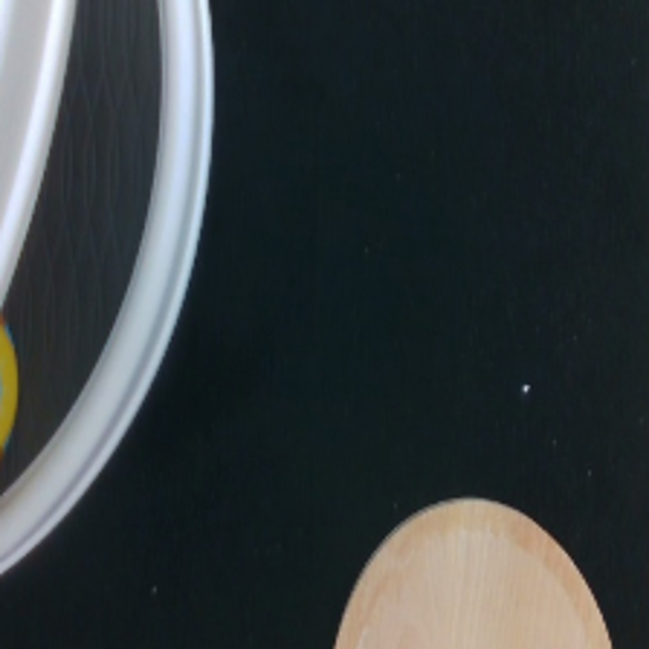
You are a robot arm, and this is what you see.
Prompt: Can you tell how far pixel 262,256 is from the camera?
Response: Approximately 12.1 inches.

Prompt: Depth reading at pixel 227,137?
Response: Roughly 12.1 inches.

Prompt: I want to know how far pixel 467,224 is from pixel 630,331.
Response: It's about 2.9 inches.

Prompt: dist pixel 227,137 to pixel 546,427?
Response: Around 6.3 inches.

Prompt: From where this photo was taken, how far away is pixel 630,331?
Response: 12.0 inches, roughly.

Prompt: the depth at pixel 546,427?
Response: Maybe 11.9 inches.

Prompt: Let me know the depth of pixel 467,224.
Response: Looks like 12.1 inches.

